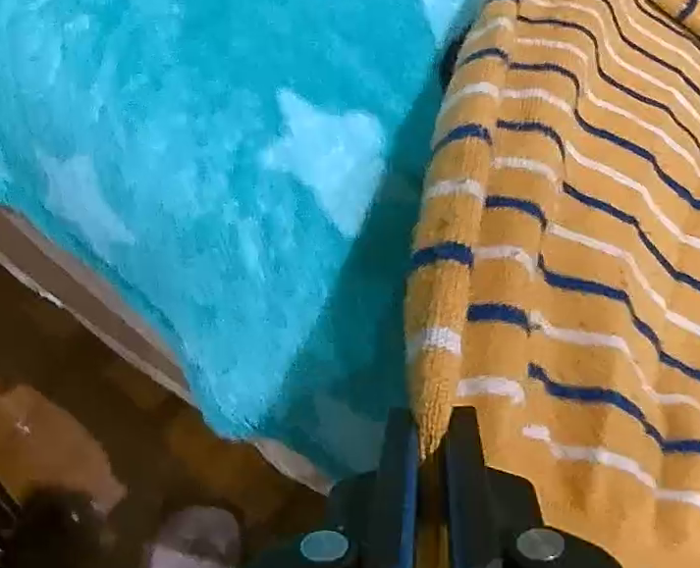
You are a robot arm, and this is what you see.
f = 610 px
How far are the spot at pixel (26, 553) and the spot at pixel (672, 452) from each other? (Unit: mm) 881 mm.
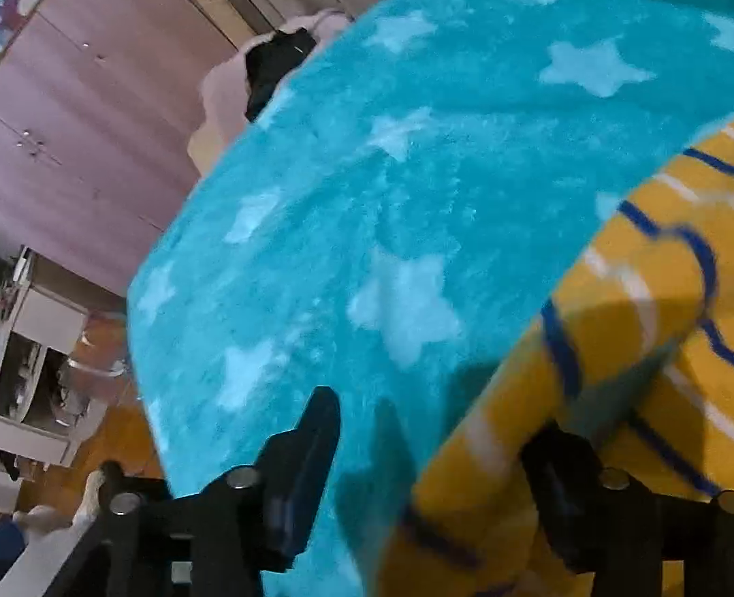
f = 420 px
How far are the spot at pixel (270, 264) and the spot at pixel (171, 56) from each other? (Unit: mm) 1459 mm.
